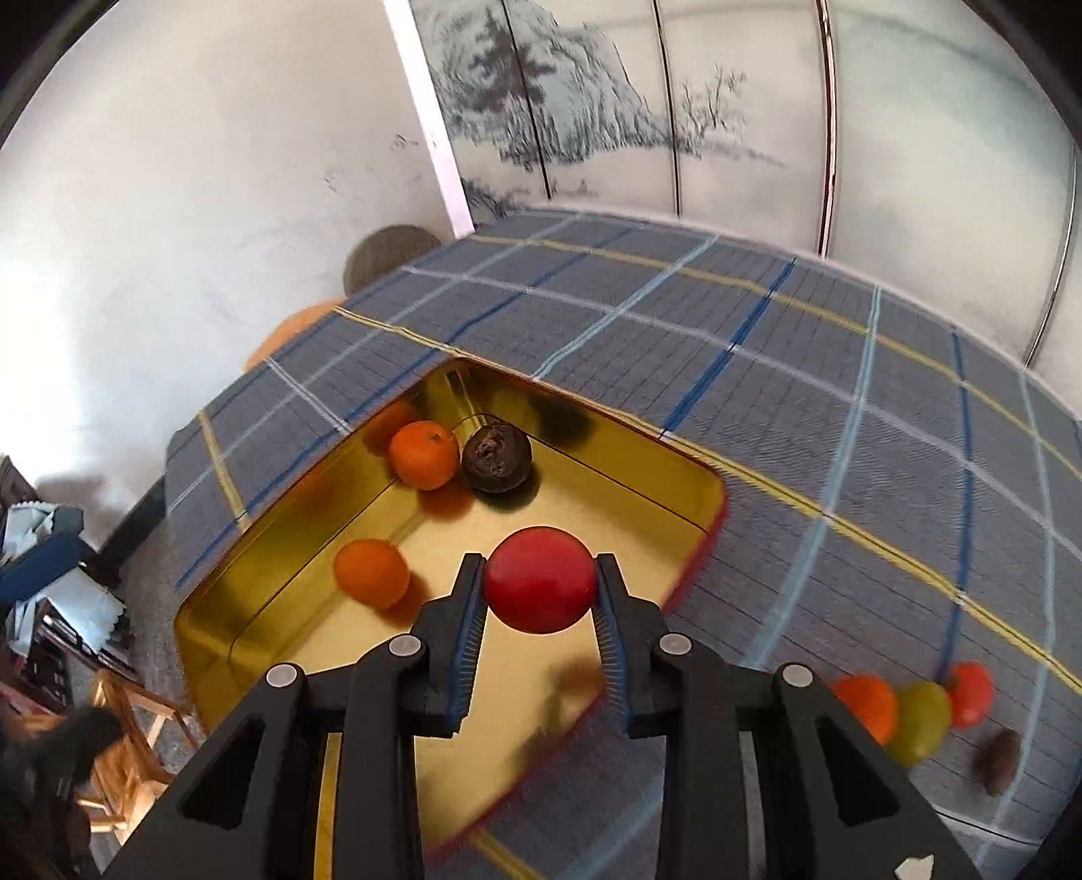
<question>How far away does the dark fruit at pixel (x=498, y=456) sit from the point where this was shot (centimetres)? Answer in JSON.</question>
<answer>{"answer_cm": 21}</answer>
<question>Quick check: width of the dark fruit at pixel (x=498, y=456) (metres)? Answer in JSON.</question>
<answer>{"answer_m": 0.04}</answer>
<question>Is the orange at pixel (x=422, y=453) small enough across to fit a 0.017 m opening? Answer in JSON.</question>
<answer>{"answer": false}</answer>
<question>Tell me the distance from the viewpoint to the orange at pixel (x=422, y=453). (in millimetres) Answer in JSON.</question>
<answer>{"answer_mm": 214}</answer>
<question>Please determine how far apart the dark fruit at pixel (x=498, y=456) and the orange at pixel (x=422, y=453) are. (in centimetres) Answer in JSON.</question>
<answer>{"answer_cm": 4}</answer>
